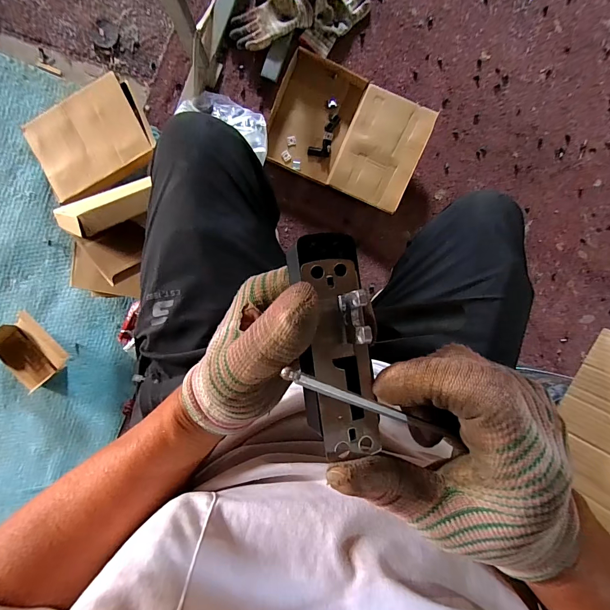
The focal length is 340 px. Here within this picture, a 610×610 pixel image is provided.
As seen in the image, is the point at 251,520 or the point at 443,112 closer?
the point at 251,520

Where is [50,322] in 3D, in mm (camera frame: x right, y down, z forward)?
(-659, 45, 872)

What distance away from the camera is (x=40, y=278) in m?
0.85

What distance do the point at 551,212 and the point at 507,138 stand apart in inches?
9.08

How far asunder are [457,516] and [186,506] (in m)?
0.15

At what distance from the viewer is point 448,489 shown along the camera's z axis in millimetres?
156

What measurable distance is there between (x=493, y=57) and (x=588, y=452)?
933 mm

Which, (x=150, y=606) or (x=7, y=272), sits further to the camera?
(x=7, y=272)

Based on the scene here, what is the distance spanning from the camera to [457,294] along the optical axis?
1.335 feet

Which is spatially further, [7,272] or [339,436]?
[7,272]

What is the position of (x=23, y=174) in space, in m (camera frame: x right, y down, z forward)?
(-0.691, -0.320, 0.825)

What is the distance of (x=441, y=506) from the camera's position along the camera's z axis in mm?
157

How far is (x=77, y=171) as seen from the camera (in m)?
0.76

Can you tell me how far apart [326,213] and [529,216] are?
21.72 inches

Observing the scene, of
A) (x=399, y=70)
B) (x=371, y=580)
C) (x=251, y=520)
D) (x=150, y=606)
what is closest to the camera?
(x=150, y=606)

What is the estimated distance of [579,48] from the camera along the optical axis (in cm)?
86.9

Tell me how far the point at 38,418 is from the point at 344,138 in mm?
1087

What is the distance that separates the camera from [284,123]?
2.727 ft

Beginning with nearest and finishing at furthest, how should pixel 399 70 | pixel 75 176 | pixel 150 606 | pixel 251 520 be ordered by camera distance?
pixel 150 606 → pixel 251 520 → pixel 75 176 → pixel 399 70

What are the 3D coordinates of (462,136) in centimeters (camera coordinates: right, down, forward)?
(40.4, -43.3, 86.5)

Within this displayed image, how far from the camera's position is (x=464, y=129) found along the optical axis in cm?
86.1

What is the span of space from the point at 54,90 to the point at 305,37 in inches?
24.06

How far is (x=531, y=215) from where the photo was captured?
907 millimetres
